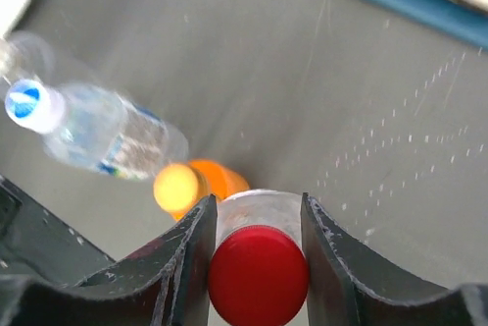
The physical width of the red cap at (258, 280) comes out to 3.0cm.
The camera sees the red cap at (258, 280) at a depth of 11.2cm.
